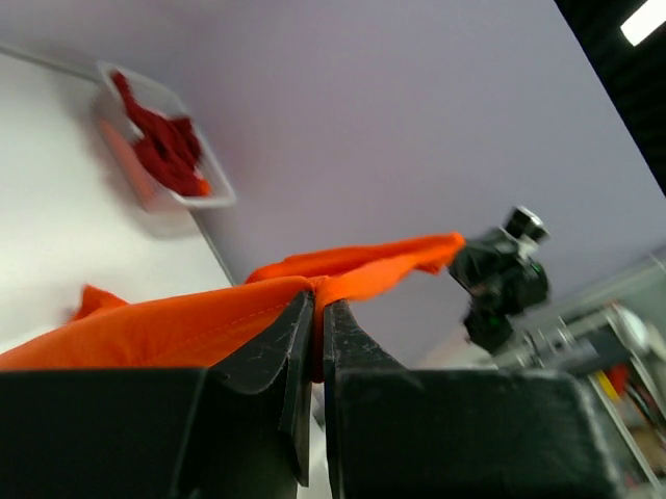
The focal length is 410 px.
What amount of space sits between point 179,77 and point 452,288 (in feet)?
2.905

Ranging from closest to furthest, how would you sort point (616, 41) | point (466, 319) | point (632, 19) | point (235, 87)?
point (466, 319) < point (235, 87) < point (632, 19) < point (616, 41)

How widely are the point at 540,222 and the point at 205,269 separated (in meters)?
0.727

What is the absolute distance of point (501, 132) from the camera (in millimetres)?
863

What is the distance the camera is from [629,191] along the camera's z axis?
2.663 feet

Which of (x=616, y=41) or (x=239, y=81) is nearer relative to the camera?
(x=239, y=81)

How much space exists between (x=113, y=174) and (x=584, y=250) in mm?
1009

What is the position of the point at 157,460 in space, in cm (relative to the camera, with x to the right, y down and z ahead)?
(-1.3, 1.5, 3.0)

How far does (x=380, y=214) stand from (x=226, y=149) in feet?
1.456

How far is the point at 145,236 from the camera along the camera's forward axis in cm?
84.8

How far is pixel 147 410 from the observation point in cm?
3.2

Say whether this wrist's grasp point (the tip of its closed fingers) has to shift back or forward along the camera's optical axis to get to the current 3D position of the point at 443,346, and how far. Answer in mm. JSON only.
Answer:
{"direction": "forward", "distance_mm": 606}

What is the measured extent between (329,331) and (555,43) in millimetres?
954

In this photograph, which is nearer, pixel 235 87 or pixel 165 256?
pixel 165 256

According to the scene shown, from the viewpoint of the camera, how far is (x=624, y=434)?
11.067 ft

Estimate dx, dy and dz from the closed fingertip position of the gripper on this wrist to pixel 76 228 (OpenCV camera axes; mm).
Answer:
(-449, -64, 557)

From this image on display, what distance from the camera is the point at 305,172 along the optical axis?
1.010 meters

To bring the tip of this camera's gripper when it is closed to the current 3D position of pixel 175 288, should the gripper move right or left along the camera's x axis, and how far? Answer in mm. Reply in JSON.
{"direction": "left", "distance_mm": 331}

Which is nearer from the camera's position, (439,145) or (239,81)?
(439,145)

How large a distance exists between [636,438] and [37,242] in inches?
170.43

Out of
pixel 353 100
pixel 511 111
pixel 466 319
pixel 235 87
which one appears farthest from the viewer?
pixel 235 87

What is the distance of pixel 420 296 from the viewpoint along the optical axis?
3.140 ft

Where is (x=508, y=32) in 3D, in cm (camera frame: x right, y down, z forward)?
(35.8, -46.3, 83.8)

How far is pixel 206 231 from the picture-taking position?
109.9 centimetres

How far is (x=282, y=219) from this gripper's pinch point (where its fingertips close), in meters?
0.912

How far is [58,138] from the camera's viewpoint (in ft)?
2.540

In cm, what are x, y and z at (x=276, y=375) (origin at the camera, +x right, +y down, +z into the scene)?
(-1.0, 2.1, 7.1)
